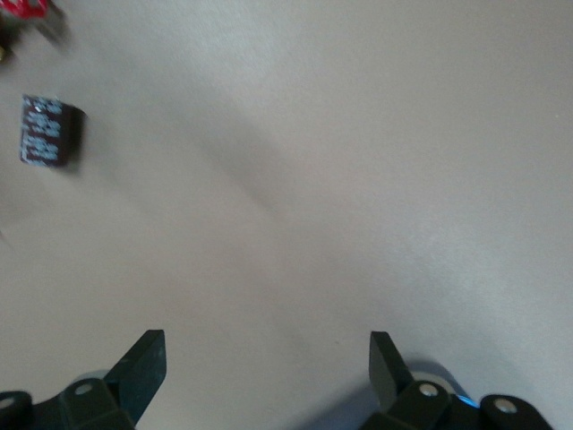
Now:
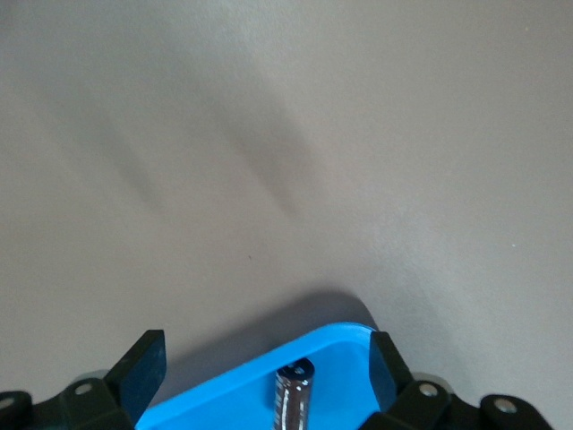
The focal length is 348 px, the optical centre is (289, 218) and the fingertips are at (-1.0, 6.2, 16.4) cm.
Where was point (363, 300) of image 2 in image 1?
[444, 364]
